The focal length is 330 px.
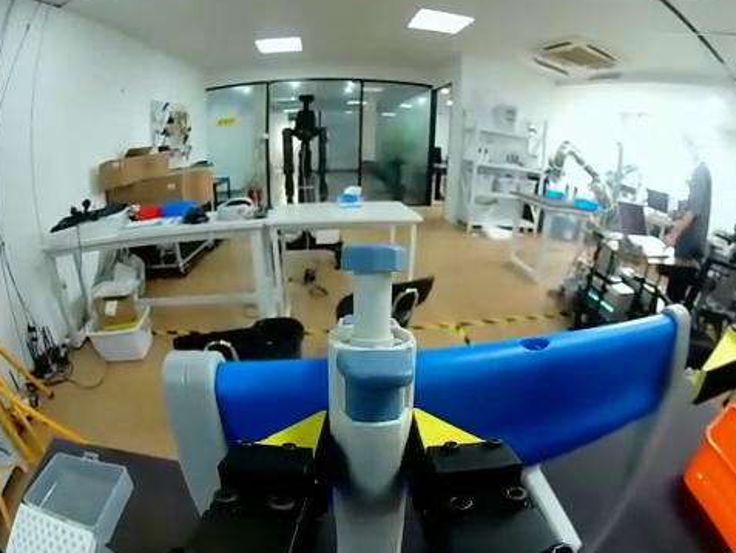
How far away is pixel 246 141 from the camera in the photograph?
16.664ft

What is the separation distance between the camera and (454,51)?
3718mm

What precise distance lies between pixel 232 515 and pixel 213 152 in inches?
239.80

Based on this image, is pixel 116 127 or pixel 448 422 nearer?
pixel 448 422

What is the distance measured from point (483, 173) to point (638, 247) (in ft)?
9.84

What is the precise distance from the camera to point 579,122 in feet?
13.29

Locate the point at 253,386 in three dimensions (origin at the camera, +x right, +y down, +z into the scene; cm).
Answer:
(-4.1, 3.9, 10.7)

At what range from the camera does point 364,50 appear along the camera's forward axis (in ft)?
13.35

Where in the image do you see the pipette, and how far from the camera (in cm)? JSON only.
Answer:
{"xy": [371, 352], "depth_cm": 8.3}

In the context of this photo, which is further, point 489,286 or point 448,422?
point 489,286

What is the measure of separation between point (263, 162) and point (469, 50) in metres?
3.80

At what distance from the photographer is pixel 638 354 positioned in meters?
0.13

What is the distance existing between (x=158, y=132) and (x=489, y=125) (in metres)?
4.38

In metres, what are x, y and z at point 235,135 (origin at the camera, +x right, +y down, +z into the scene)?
(-2.301, -2.486, 5.012)

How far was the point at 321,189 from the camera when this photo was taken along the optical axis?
2.98m

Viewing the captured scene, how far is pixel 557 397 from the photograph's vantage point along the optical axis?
128mm

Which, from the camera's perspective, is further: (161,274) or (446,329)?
(161,274)

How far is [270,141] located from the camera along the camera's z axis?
16.942 ft
